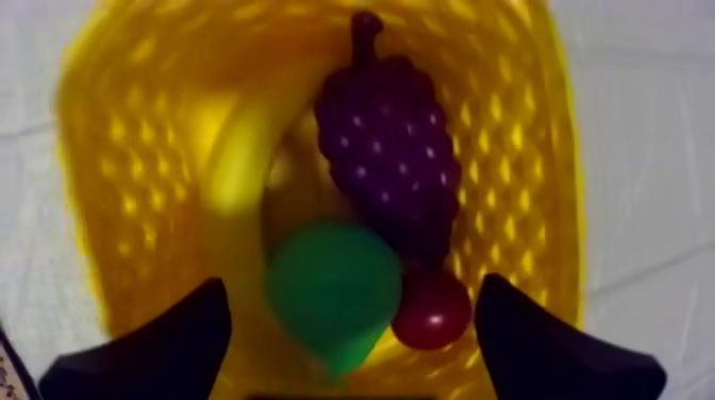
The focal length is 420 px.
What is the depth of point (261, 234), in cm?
18.2
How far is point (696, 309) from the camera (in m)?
0.307
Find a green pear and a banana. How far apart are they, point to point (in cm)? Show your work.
Green pear: at (332, 285), depth ≈ 16.6 cm
Banana: at (236, 160), depth ≈ 17.0 cm
Gap across the image ≈ 6.6 cm
Depth gap = 17.0 - 16.6 = 0.4 cm
Distance = √(gap across the image² + depth gap²) = √(6.6² + 0.4²) = 6.6 cm
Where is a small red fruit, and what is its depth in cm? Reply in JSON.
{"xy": [432, 311], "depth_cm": 17.8}
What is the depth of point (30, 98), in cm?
18.5
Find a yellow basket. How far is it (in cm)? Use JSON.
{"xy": [128, 160], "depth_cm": 12.7}
